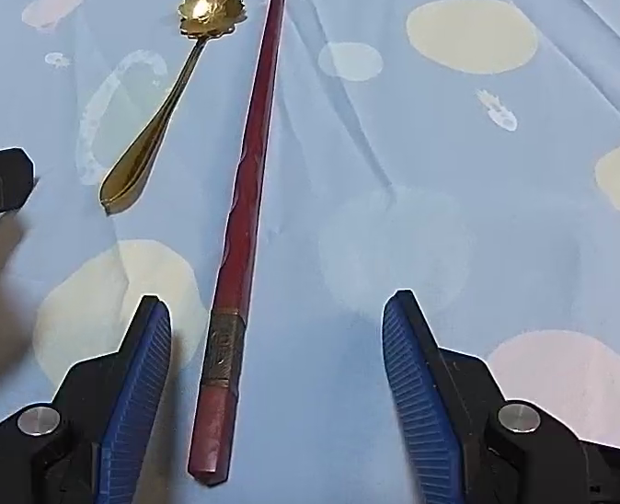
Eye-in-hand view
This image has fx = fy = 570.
- Would you say the spot at (x=594, y=158) or the spot at (x=99, y=96) is farther from the camera?
- the spot at (x=99, y=96)
- closer one? the spot at (x=476, y=233) / the spot at (x=378, y=480)
- the spot at (x=378, y=480)
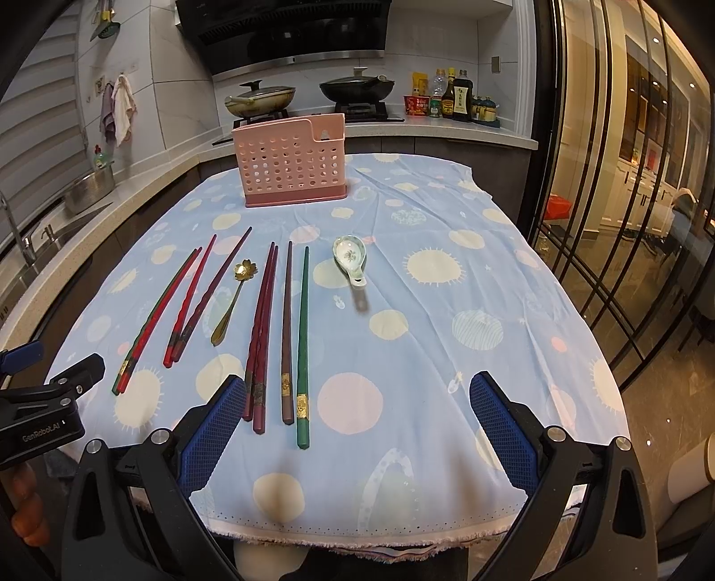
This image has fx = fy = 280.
- Would you say the spot at (x=277, y=69) or the spot at (x=180, y=272) is farther from the camera?
- the spot at (x=277, y=69)
- closer one? the spot at (x=154, y=151) / the spot at (x=390, y=211)
- the spot at (x=390, y=211)
